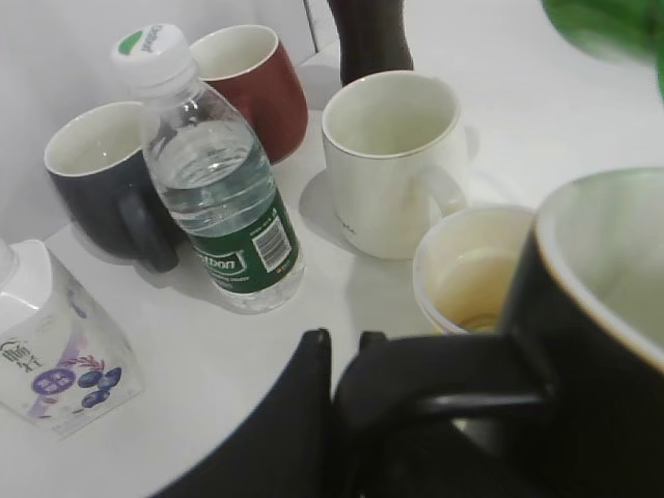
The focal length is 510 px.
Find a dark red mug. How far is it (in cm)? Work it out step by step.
Location: (253, 83)
Edge pixels: (218, 31), (304, 135)
Size in pixels = sqrt((304 - 218)**2 + (135 - 31)**2) = 135 px
Real size ~ 10.3 cm
Depth = focal length * real size / size in pixels = 510 * 10.3 / 135 = 38.9 cm
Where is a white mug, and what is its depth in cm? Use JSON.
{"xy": [388, 166], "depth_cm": 27.1}
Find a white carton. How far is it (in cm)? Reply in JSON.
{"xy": [47, 342], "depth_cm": 24.5}
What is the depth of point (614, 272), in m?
0.12
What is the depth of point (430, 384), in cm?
7.6
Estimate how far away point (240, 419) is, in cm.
27.8
